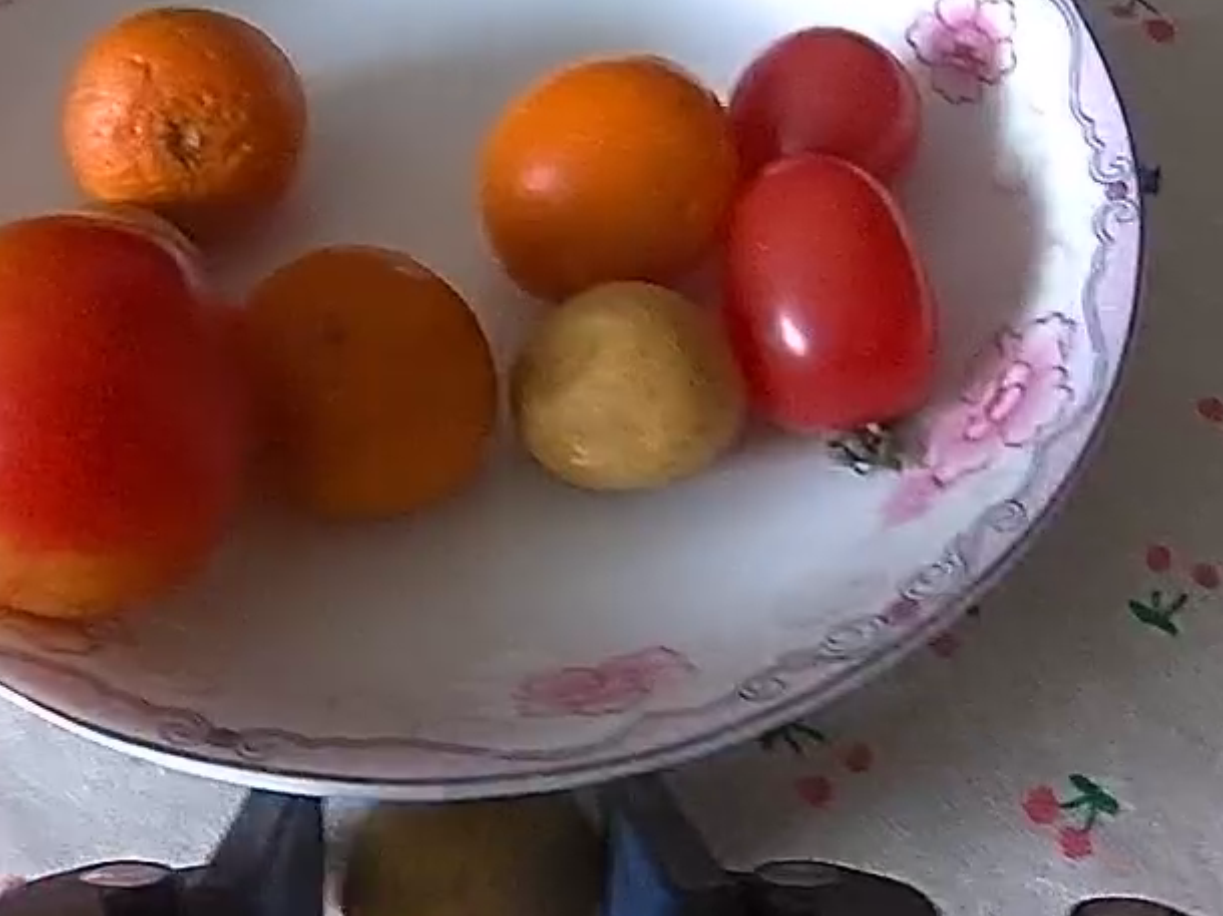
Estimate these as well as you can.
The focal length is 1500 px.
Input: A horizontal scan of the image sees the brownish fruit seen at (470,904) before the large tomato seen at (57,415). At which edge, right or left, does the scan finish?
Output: left
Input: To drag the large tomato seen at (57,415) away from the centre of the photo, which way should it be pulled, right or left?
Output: left
